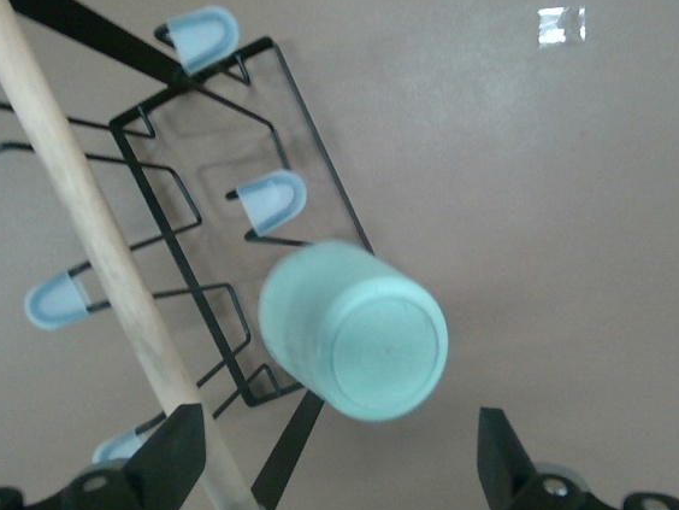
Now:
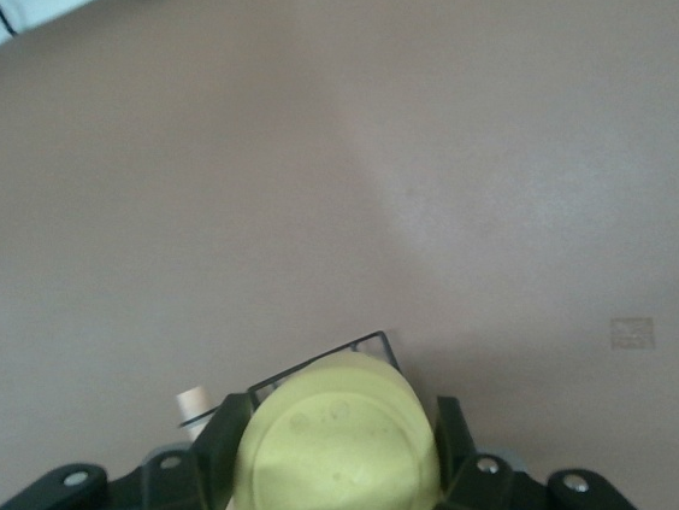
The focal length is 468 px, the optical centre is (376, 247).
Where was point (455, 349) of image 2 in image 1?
[362, 60]
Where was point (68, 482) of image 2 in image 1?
on the gripper
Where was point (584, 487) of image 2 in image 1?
on the gripper
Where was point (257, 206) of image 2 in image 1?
out of view
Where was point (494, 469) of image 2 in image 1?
on the gripper
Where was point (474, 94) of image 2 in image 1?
out of view
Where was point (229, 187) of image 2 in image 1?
out of view
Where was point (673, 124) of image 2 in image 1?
out of view
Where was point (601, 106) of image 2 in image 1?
out of view
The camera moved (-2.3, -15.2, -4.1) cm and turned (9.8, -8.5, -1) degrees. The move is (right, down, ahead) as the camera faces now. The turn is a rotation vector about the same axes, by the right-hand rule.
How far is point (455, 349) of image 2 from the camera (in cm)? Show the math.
Match in image 1: (362, 60)
Lens distortion: small
Without the rotation = (362, 60) rotated by (-9.8, 8.5, 1) degrees = (433, 147)
Parallax in y = 147 - 349 = -202 px
Pixels from centre = 147 - 247 = -100 px
Depth = (focal length · move down - pixels from centre · move ahead) / parallax = (468 · (-15.2) - (-100) · (-4.1)) / (-202) = (-7113.6 - 410) / (-202) = -7523.6 / (-202) = 37.2 cm
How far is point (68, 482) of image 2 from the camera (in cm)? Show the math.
Match in image 1: it moves with the camera, so can't triangulate
Estimated depth ≈ 10.3 cm
